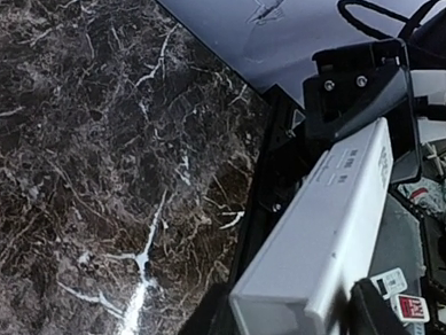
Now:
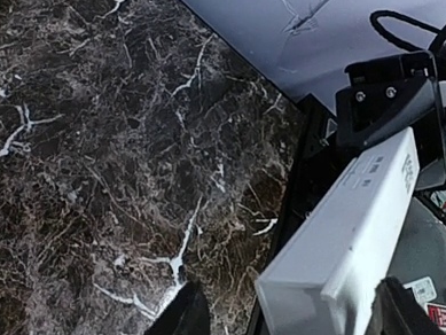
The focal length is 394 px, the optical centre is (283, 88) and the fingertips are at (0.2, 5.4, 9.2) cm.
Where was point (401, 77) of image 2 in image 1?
[372, 66]
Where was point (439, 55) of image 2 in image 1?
[410, 44]
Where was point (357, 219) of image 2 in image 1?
[337, 220]
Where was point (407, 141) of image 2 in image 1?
[382, 133]
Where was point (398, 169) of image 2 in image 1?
[374, 163]
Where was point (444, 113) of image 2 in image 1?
[415, 103]
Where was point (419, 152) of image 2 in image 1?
[392, 144]
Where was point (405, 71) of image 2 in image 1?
[375, 60]
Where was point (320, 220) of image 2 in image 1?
[295, 221]
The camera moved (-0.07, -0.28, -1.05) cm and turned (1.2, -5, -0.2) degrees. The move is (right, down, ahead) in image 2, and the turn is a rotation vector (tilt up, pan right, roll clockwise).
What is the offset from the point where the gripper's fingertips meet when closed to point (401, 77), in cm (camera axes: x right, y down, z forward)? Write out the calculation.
Same point in image 1: (372, 66)
Lens distortion: small
Corrected for the turn = (372, 66) rotated by (-1.2, 5, 0.2) degrees = (409, 74)
Shift in x = 409 - 401 = 8 px, too small to triangulate
Depth by eye ≈ 25.5 cm
Right of the camera ≈ 7.9 cm
Down from the camera ≈ -0.8 cm
From the fingertips = (right, down, depth) - fingertips = (7.9, -0.8, 25.5) - (0.2, 5.4, 9.2) = (7.7, -6.2, 16.3) cm
If I closed now, would that point be between the fingertips? no
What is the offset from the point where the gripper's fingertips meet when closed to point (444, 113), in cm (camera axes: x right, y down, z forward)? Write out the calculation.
Same point in image 1: (415, 103)
Lens distortion: too large to triangulate
Depth by eye ≈ 25.7 cm
Right of the camera ≈ 11.2 cm
Down from the camera ≈ 1.7 cm
From the fingertips = (right, down, depth) - fingertips = (11.2, 1.7, 25.7) - (0.2, 5.4, 9.2) = (11.0, -3.7, 16.5) cm
If I closed now, would that point be between the fingertips? no
